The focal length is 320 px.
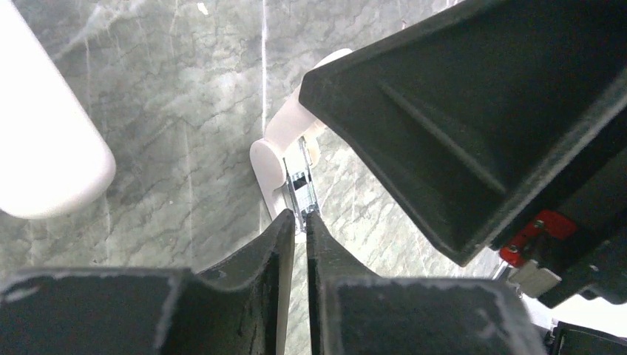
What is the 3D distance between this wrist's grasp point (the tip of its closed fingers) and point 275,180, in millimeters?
26

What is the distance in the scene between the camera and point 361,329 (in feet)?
0.100

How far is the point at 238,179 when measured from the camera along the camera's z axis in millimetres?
168

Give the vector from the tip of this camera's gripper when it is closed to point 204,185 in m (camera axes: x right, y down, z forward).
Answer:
(-0.047, -0.015, 0.007)

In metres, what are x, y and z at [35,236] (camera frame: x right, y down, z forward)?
(-0.102, 0.021, 0.116)

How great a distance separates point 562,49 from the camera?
63 mm

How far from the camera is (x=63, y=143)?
0.081 m

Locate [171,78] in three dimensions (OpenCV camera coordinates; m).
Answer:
(-0.064, -0.046, 0.143)

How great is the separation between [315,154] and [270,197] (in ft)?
0.110

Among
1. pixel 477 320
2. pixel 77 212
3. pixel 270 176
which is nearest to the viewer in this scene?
pixel 477 320

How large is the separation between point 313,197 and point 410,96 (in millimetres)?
99

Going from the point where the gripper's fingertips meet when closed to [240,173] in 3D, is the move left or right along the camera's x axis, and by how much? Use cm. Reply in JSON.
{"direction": "left", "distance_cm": 3.2}

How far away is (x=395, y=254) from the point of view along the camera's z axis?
264 mm

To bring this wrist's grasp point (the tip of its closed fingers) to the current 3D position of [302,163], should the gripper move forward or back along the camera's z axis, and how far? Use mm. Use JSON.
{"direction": "forward", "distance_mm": 18}

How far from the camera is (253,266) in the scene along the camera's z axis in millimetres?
83

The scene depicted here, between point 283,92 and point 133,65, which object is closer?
point 133,65

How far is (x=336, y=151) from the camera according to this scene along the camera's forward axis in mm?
213

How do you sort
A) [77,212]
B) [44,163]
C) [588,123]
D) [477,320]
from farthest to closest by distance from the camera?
1. [77,212]
2. [44,163]
3. [588,123]
4. [477,320]

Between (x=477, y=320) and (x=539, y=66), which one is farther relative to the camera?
(x=539, y=66)

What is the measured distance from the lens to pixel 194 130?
0.498ft

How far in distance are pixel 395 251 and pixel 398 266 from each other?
1.6 centimetres

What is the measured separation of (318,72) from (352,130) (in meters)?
0.024

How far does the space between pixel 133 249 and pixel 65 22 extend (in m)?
0.092

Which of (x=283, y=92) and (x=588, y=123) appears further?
(x=283, y=92)

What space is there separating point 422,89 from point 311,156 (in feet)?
0.305

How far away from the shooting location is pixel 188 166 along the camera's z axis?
0.151m

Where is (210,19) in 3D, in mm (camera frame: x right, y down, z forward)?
(-49, -77, 153)
